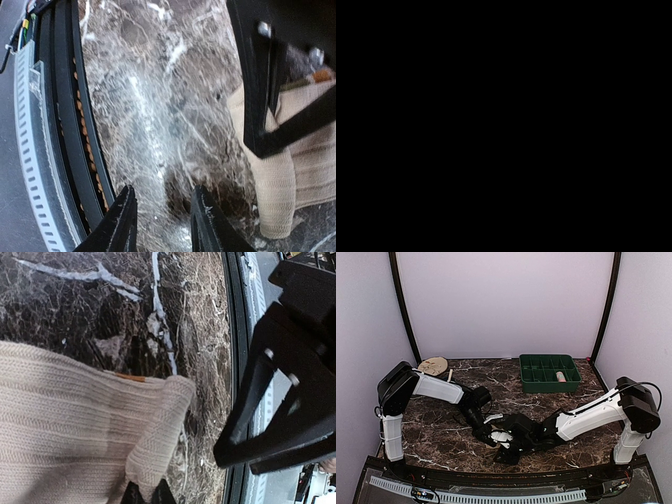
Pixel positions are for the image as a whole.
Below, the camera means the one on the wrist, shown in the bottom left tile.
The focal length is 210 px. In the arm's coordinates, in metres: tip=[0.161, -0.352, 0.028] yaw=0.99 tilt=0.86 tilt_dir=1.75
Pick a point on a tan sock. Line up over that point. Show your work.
Tan sock: at (42, 430)
Where the gripper would land: (126, 477)
Gap right in the image ≈ -0.045 m
Gap up in the image ≈ 0.030 m
Image right, in the arm's axes = (cos(yaw), sin(yaw)) = (cos(0.99), sin(0.99)) = (0.549, 0.836)
Image up, in the arm's axes = (-sin(yaw), cos(yaw)) = (-0.836, 0.549)
Move = gap right · image right + gap up · image up = -0.045 · (0.549, 0.836) + 0.030 · (-0.836, 0.549) = (-0.050, -0.021) m
Goal = tip + move = (0.161, -0.352) + (-0.050, -0.021) = (0.111, -0.373) m
Distance to move = √((-0.050)² + (-0.021)²) = 0.054 m
Lined up to begin with (within 0.02 m)? 0.054 ≥ 0.02, so no
